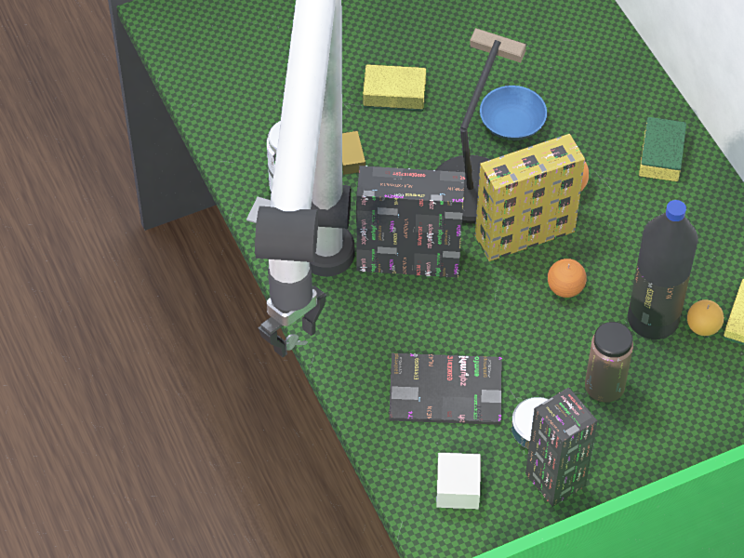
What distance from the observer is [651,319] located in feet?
11.209

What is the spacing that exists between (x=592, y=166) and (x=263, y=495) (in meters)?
0.974

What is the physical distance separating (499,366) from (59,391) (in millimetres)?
1184

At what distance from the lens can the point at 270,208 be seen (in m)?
2.820

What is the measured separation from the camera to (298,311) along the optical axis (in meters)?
2.924

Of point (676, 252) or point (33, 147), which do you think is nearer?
point (676, 252)

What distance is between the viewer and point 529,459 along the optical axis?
3.268 meters

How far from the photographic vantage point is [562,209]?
3.515m

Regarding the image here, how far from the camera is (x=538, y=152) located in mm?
3427

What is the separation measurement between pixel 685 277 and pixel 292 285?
0.774 meters

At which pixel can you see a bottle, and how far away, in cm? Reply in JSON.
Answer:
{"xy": [662, 273], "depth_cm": 330.7}

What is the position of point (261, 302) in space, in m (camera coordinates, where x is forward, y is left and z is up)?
(4.363, 0.233, -0.050)

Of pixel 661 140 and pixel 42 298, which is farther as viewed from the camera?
pixel 42 298

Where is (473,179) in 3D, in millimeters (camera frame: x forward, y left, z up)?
(3631, -179, 174)

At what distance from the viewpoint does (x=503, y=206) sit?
11.270 feet

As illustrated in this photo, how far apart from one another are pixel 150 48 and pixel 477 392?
95.2 cm

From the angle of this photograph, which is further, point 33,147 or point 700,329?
point 33,147

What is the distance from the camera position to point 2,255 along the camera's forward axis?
4430 millimetres
